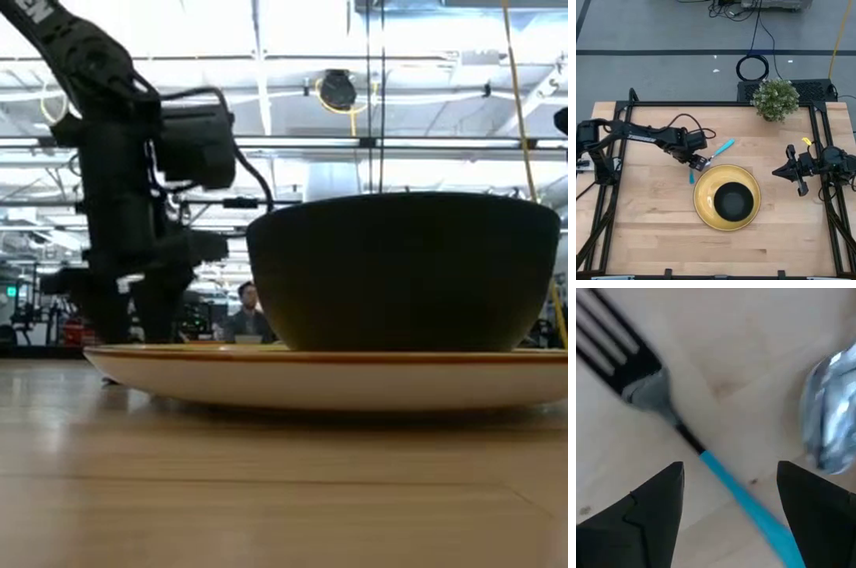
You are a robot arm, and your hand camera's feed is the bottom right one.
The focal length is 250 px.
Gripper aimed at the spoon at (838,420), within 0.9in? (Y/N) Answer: N
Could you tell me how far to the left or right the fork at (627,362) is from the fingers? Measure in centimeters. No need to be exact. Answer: left by 5cm
